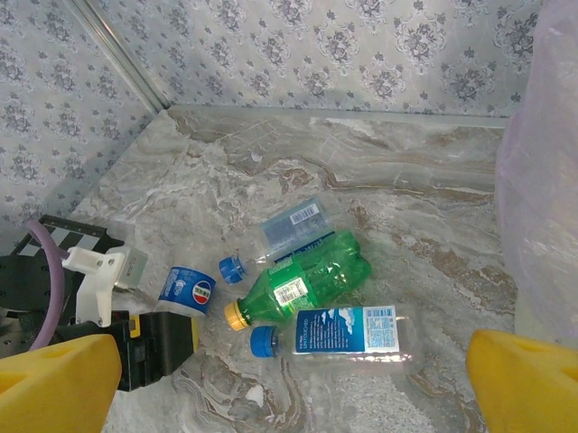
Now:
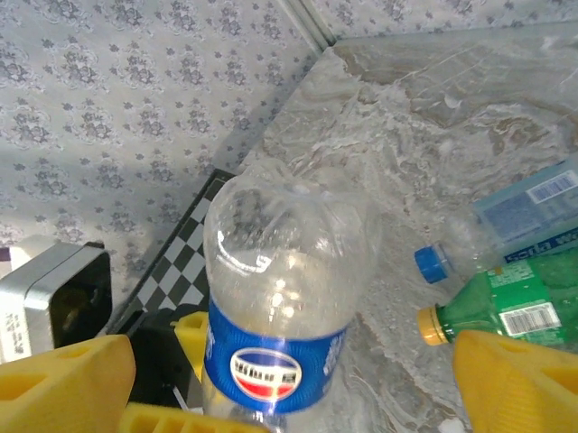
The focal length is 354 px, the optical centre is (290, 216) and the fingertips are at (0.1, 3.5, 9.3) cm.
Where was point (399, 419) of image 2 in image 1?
[217, 400]
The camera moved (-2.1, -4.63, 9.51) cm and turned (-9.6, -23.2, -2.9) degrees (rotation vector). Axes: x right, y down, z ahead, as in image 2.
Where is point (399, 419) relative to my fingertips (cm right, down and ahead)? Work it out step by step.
In image 1: (217, 400)
Lens distortion: small
Without the rotation = (217, 400) rotated by (9.6, 23.2, 2.9) degrees = (355, 329)
Shift in y = 329 - 419 = -90 px
Pixels from centre = 329 - 216 = 113 px
Depth = (focal length × move down - pixels from centre × move ahead) / shift = (354 × (-4.63) - 113 × 9.51) / (-90) = (-1639.02 - 1074.63) / (-90) = -2713.65 / (-90) = 30.2 cm
Right of the camera ≈ 9.4 cm
Down from the camera ≈ 17.5 cm
From the fingertips = (right, down, depth) - fingertips = (9.4, 17.5, 30.2) - (0.1, 3.5, 9.3) = (9.3, 14.0, 20.9) cm
Between the fingers? no
